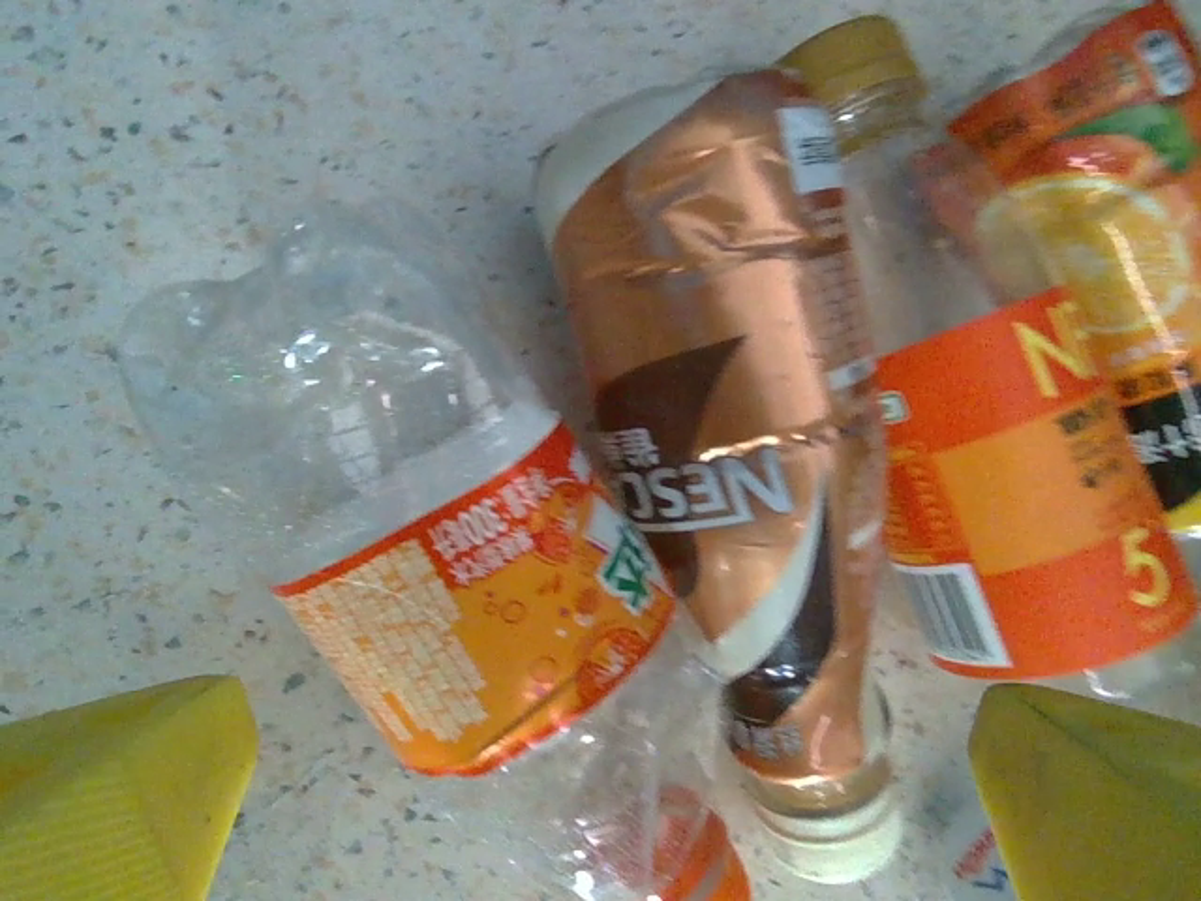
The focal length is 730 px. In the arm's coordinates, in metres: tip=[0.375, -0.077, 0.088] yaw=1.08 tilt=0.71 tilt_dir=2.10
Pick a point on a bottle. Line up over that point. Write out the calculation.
Bottle: at (395, 477)
Going straight down, the gripper lands at: (554, 686)
Error right in the picture ≈ -0.025 m
Error up in the picture ≈ 0.031 m
Picture right, in the arm's axes = (cos(yaw), sin(yaw)) = (cos(1.08), sin(1.08)) = (0.471, 0.882)
Picture up, in the arm's axes = (-sin(yaw), cos(yaw)) = (-0.882, 0.471)
Move = error right · picture right + error up · picture up = -0.025 · (0.471, 0.882) + 0.031 · (-0.882, 0.471) = (-0.039, -0.007) m
New position = tip + move = (0.375, -0.077) + (-0.039, -0.007) = (0.336, -0.084) m
Distance to move = √((-0.039)² + (-0.007)²) = 0.040 m
Lined up to begin with (within 0.02 m)? 0.040 ≥ 0.02, so no
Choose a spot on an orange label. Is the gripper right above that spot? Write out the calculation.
Orange label: at (485, 624)
Going straight down, the gripper lands at: (554, 686)
Error right in the picture ≈ -0.011 m
Error up in the picture ≈ 0.010 m
Picture right, in the arm's axes = (cos(yaw), sin(yaw)) = (cos(1.08), sin(1.08)) = (0.471, 0.882)
Picture up, in the arm's axes = (-sin(yaw), cos(yaw)) = (-0.882, 0.471)
Move = error right · picture right + error up · picture up = -0.011 · (0.471, 0.882) + 0.010 · (-0.882, 0.471) = (-0.014, -0.005) m
New position = tip + move = (0.375, -0.077) + (-0.014, -0.005) = (0.361, -0.082) m
Distance to move = √((-0.014)² + (-0.005)²) = 0.015 m
Lined up (within 0.02 m)? 0.015 < 0.02, so yes
